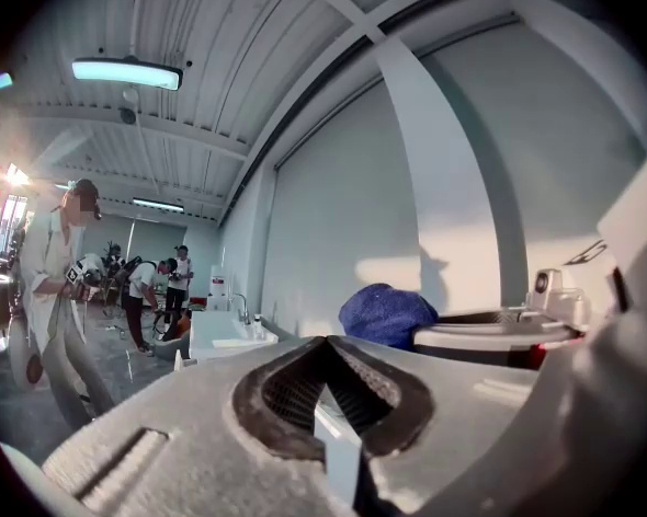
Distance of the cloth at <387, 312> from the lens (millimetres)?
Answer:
130 millimetres.
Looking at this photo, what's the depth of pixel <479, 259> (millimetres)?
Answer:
294 millimetres.
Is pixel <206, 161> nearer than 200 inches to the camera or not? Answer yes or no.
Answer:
Yes.
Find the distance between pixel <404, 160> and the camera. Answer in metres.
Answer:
0.636 metres.
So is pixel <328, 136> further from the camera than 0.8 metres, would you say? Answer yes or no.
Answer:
Yes.
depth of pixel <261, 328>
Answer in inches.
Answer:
40.7 inches.
